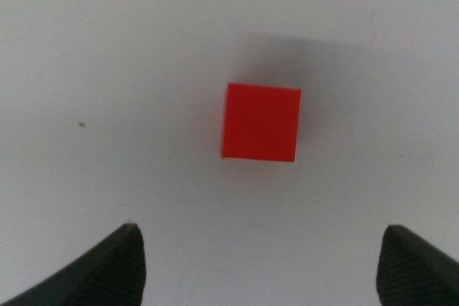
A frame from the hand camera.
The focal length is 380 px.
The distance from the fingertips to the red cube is 142 mm.
